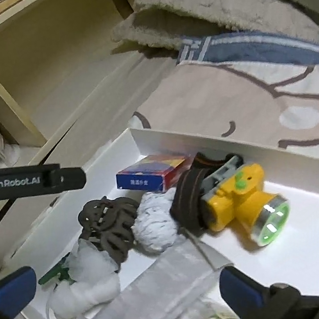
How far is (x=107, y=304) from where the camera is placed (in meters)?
0.258

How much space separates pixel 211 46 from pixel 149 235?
0.435 metres

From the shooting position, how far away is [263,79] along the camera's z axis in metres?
0.453

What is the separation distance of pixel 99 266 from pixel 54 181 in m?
0.111

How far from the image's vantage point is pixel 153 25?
2.175ft

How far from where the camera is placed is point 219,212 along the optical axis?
0.263 metres

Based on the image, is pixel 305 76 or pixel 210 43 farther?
pixel 210 43

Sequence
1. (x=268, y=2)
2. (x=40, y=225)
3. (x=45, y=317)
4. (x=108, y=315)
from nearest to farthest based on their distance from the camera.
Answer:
1. (x=108, y=315)
2. (x=45, y=317)
3. (x=40, y=225)
4. (x=268, y=2)

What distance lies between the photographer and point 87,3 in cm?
87.0

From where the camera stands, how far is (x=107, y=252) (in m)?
0.277

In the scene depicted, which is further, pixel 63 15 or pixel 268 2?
pixel 63 15

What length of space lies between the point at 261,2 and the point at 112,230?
512 mm

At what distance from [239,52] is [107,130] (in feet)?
0.958

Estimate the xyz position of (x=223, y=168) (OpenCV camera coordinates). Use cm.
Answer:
(6.4, 0.8, 28.9)

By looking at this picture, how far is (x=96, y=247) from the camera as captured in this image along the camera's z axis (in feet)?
0.856

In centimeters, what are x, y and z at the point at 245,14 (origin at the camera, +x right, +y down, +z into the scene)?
(17.2, -28.7, 50.6)

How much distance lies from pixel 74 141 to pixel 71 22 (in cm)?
50.5

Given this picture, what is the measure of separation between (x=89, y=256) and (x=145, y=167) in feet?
0.403

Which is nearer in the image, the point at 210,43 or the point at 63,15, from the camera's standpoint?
the point at 210,43

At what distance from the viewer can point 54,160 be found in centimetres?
53.4

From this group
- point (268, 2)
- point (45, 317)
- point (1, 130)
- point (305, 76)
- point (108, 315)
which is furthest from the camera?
point (1, 130)

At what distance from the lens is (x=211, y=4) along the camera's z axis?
53.0 centimetres

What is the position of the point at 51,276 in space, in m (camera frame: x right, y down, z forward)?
(-0.117, 0.126, 0.281)
